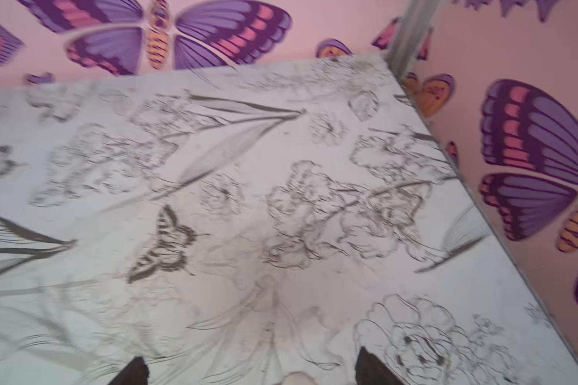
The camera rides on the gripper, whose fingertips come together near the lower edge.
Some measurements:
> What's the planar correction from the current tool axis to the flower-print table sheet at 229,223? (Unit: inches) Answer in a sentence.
Shift 1 inch to the left and 2 inches down.
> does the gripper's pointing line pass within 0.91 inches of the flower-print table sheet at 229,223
No
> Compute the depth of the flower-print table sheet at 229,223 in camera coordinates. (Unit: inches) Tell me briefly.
Approximately 12 inches.
